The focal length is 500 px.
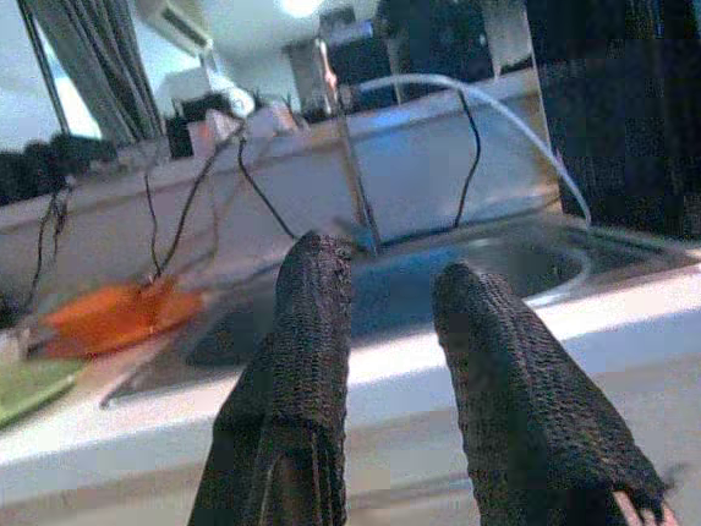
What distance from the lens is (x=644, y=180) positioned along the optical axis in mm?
500

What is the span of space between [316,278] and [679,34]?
0.520 meters

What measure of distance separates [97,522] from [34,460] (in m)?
0.070

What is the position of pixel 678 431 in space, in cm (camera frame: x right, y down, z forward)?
(24.4, 12.5, 36.4)

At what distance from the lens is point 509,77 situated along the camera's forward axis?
0.796m

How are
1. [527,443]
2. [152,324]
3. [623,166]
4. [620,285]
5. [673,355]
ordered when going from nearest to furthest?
[527,443]
[673,355]
[620,285]
[623,166]
[152,324]

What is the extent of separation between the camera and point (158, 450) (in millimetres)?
361

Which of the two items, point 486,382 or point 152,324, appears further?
point 152,324

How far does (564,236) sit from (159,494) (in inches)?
20.53

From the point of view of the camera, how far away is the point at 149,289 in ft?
2.213

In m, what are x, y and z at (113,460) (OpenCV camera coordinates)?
(-0.175, 0.146, 0.365)

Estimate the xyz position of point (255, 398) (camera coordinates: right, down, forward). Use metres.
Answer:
(-0.013, 0.018, 0.065)

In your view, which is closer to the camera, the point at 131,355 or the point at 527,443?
the point at 527,443

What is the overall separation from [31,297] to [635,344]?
0.960 m

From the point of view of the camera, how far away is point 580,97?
58.1 centimetres

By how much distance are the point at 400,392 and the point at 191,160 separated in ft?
2.103

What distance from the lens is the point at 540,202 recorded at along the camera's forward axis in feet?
2.743

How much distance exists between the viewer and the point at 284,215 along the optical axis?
858mm

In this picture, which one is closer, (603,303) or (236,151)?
(603,303)

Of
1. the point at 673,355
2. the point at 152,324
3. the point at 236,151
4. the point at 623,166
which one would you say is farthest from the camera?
the point at 236,151

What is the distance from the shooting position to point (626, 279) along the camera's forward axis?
15.69 inches

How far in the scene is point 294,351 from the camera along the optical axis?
6.9 centimetres

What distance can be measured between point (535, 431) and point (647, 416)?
14.62 inches
